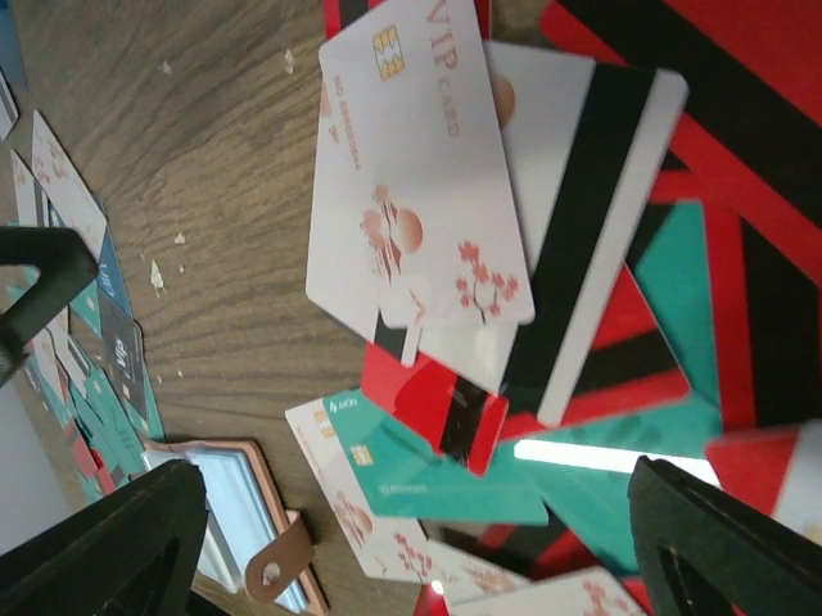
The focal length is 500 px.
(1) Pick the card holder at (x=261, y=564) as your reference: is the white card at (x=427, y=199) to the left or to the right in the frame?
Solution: right
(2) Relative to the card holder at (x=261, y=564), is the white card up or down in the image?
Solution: up
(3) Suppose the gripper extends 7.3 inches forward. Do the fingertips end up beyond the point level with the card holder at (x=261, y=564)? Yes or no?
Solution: yes
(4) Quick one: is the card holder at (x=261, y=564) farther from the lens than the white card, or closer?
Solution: farther
